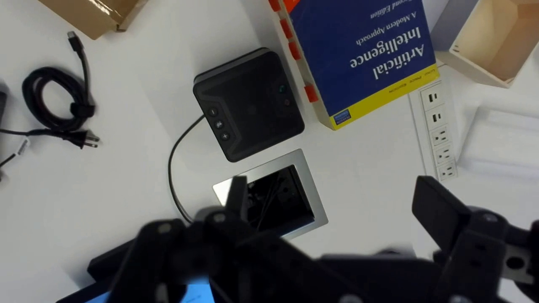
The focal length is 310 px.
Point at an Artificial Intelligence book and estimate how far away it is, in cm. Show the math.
Location: (370, 55)
Edge pixels: (299, 68), (427, 24)
Size in pixels = √((427 - 299)² + (68 - 24)²) = 135 px
Physical size ≈ 19.1 cm
Distance from the camera = focal length × physical size / size in pixels = 310 × 19.1 / 135 = 43.9 cm
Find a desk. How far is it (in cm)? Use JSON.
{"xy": [139, 181], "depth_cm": 49.0}
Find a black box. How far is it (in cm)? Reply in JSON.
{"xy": [250, 105], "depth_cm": 41.0}
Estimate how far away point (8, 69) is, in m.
0.407
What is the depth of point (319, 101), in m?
0.462
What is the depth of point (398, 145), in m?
0.554
